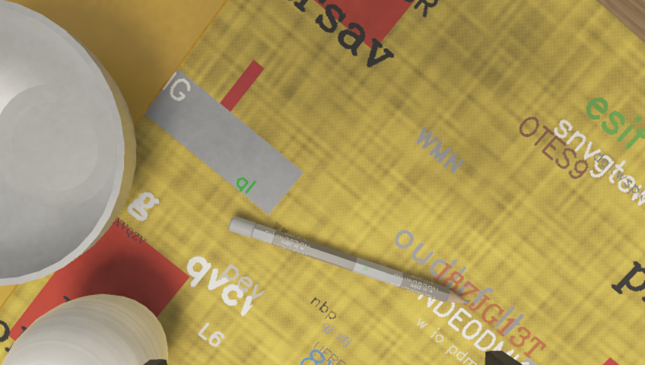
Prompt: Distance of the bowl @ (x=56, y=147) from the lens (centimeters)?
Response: approximately 18.5 cm

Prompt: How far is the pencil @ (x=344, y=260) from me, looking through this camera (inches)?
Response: approximately 7.3 in

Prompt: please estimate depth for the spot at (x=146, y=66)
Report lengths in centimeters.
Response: approximately 18.5 cm

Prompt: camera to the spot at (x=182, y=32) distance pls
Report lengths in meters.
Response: approximately 0.183 m

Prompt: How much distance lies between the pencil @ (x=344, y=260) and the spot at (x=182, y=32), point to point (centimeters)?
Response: approximately 14.5 cm

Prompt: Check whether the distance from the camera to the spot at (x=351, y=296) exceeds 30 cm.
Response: no

